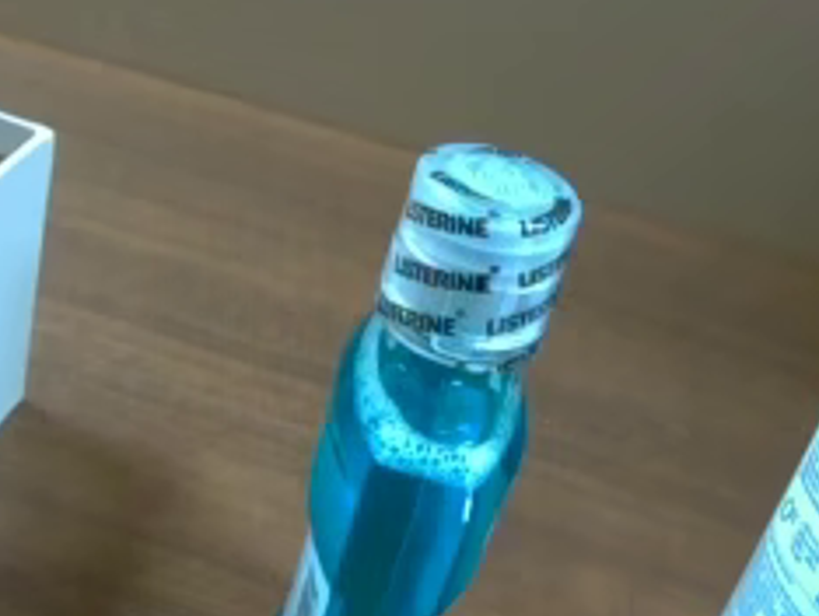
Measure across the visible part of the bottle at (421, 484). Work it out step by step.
Physical size ~ 3.6 cm
Edges: (315, 453), (503, 508)
Size in pixels = sqrt((503 - 315)**2 + (508 - 453)**2) = 196 px
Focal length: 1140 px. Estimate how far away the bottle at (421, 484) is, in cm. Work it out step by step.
Depth = focal length * physical size / size in pixels = 1140 * 3.6 / 196 = 20.9 cm
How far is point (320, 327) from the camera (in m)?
0.461
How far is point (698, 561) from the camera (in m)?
0.386
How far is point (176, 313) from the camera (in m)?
0.447
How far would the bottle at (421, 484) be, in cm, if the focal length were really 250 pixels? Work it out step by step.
Depth = focal length * physical size / size in pixels = 250 * 3.6 / 196 = 4.6 cm
